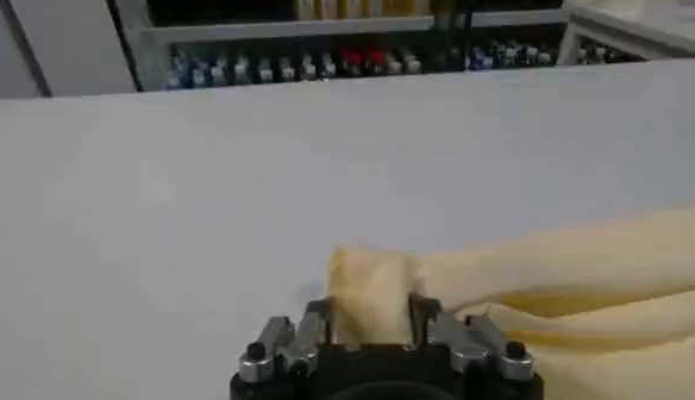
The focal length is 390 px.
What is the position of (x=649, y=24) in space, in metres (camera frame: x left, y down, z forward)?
(-0.684, -0.397, 0.892)

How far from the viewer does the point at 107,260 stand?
0.275 m

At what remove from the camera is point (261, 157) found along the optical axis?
39.2 centimetres

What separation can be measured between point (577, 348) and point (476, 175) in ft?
0.592

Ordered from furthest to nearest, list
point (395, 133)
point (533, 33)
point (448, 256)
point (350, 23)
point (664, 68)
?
point (533, 33), point (350, 23), point (664, 68), point (395, 133), point (448, 256)

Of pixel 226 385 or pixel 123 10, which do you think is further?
pixel 123 10

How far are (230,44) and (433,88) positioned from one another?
3.583 feet

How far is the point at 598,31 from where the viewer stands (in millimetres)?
1048

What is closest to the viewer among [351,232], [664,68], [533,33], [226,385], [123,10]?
[226,385]

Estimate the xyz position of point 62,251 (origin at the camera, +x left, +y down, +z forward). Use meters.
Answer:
(0.206, 0.037, 0.282)

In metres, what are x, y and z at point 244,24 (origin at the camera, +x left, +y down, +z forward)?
(0.304, -0.518, 1.175)

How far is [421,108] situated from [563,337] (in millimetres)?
332

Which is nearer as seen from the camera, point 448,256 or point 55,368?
point 55,368

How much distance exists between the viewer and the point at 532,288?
0.820 feet

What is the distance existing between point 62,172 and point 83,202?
0.068m

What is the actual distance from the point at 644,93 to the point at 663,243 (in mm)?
355

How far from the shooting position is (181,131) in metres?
0.443

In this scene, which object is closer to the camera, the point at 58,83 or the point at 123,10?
the point at 123,10

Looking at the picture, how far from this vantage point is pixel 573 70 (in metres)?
0.610

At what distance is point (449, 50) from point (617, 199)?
1.054 metres

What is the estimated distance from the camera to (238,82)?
1288 millimetres

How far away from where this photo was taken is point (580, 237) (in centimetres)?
28.0

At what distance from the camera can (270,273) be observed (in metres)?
0.264
